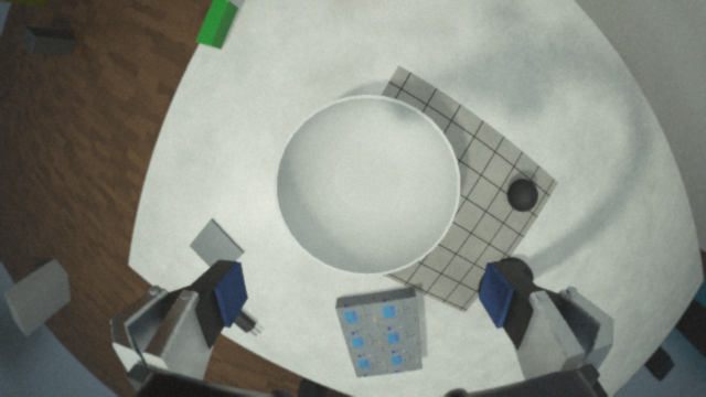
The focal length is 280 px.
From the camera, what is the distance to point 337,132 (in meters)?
0.31

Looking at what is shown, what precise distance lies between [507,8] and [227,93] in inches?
14.97

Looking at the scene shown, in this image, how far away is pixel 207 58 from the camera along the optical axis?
299 millimetres

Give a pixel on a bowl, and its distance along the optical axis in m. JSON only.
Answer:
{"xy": [366, 185], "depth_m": 0.334}

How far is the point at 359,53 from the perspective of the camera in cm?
29.4

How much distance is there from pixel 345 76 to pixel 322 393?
159.2 cm

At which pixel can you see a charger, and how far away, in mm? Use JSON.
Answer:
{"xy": [246, 323], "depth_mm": 394}

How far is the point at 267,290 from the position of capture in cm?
39.1

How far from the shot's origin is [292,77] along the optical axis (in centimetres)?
30.5

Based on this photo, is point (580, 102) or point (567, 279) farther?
point (567, 279)

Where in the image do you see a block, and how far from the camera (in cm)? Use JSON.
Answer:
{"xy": [217, 23], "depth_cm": 26.1}

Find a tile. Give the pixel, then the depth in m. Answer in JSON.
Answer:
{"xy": [215, 245], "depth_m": 0.368}

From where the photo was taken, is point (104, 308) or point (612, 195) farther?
point (104, 308)

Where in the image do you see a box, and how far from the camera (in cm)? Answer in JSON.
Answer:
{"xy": [382, 331], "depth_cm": 37.1}

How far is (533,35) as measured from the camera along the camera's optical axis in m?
0.27

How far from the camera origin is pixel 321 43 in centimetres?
29.2

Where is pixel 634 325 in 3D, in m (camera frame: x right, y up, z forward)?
(0.751, -0.340, 0.411)

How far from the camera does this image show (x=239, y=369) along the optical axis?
162.3 cm

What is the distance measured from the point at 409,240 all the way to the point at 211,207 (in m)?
0.27

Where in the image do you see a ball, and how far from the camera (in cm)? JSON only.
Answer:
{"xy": [522, 195], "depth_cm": 29.3}

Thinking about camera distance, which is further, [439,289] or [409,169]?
[439,289]

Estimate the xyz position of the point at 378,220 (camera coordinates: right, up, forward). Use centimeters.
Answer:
(3.2, -2.7, 34.3)

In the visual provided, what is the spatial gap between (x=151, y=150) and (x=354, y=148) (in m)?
1.40
